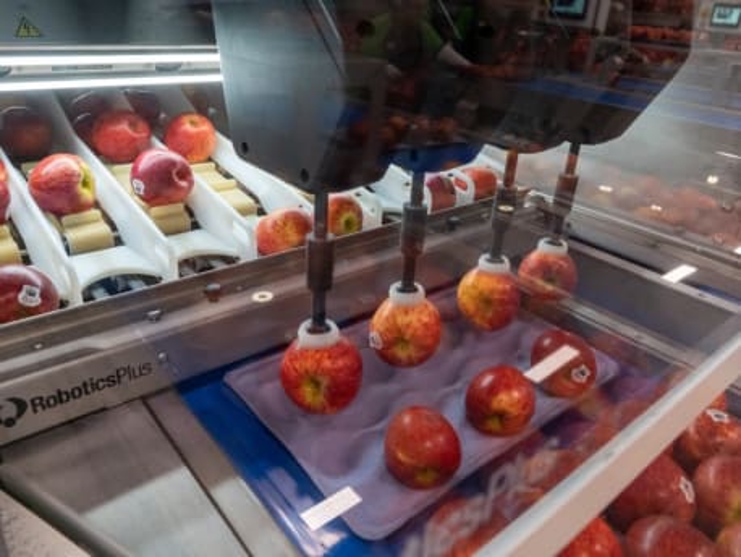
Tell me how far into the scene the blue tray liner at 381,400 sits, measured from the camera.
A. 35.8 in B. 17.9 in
A.
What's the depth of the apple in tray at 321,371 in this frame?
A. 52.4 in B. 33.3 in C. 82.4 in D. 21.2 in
B.
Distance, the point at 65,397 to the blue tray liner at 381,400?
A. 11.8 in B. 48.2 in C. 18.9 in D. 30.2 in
A.
